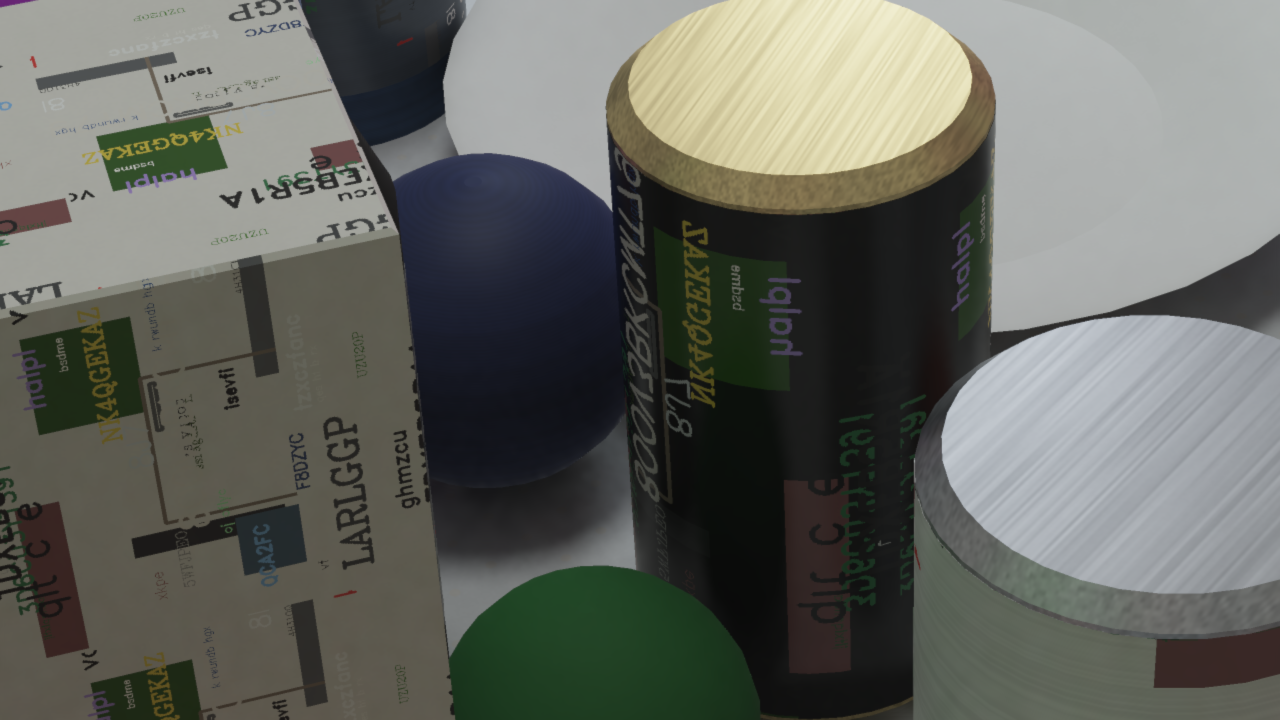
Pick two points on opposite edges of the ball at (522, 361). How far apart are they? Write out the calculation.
Physical size ~ 6.4 cm
Edges: (497, 154), (537, 479)
Apparent size = sqrt((537 - 497)**2 + (479 - 154)**2) = 327 px
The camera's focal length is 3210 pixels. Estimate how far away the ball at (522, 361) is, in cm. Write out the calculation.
Distance = focal length * physical size / apparent size = 3210 * 6.4 / 327 = 62.8 cm
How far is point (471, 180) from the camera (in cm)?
62.1
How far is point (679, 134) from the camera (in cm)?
53.0
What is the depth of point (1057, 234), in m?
0.70
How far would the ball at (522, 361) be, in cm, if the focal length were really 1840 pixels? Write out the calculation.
Distance = focal length * physical size / apparent size = 1840 * 6.4 / 327 = 36.0 cm
